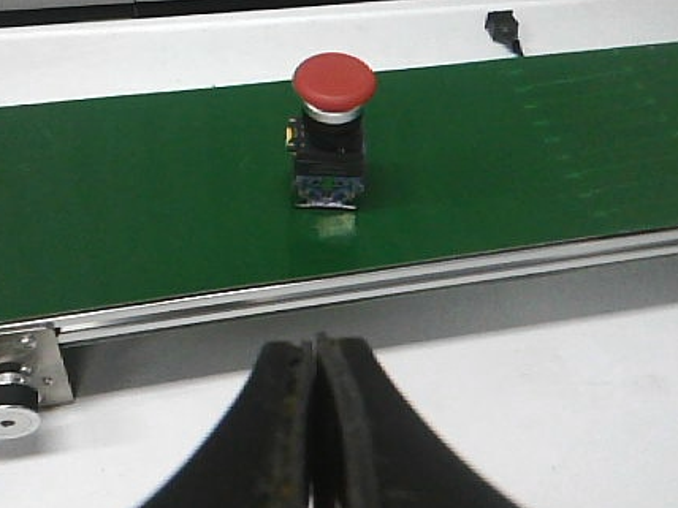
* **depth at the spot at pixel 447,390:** 417 millimetres.
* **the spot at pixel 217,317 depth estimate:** 369 millimetres.
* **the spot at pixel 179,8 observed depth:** 620 millimetres.
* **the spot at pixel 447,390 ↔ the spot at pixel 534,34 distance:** 343 millimetres.
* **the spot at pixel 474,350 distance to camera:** 433 millimetres.
